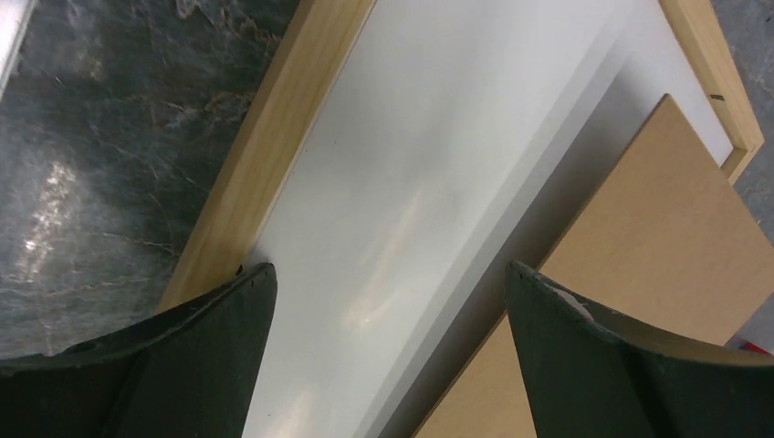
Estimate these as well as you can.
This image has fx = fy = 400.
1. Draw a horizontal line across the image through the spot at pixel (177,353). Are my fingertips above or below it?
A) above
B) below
A) above
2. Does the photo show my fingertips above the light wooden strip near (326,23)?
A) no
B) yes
A) no
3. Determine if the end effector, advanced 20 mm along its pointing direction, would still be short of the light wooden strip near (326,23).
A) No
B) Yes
B) Yes
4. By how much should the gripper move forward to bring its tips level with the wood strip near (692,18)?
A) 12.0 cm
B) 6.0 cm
A) 12.0 cm
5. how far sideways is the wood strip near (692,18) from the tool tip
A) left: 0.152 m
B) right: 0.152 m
B) right: 0.152 m
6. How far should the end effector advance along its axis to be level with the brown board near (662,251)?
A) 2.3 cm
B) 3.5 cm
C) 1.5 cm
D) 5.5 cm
D) 5.5 cm
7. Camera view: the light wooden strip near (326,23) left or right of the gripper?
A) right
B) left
B) left
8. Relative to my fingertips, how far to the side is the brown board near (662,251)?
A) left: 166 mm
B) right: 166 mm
B) right: 166 mm
